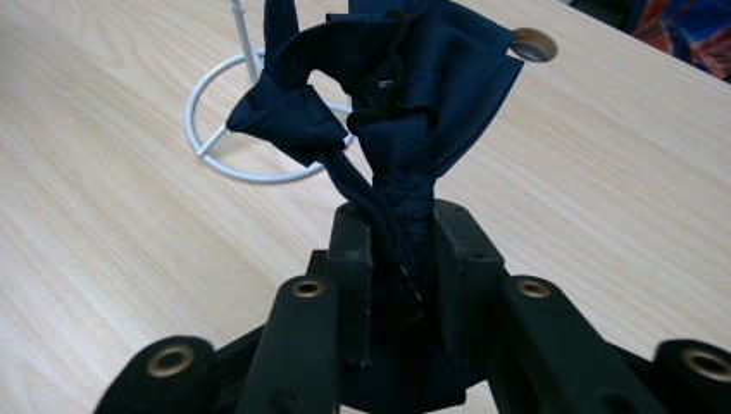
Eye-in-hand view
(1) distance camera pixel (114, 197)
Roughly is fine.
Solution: About 0.26 metres.
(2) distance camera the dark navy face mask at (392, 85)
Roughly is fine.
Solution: About 0.09 metres.
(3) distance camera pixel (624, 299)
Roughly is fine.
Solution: About 0.25 metres.
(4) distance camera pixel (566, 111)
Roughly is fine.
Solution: About 0.33 metres.
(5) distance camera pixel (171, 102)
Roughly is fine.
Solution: About 0.30 metres.
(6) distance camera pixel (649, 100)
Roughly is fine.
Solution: About 0.34 metres.
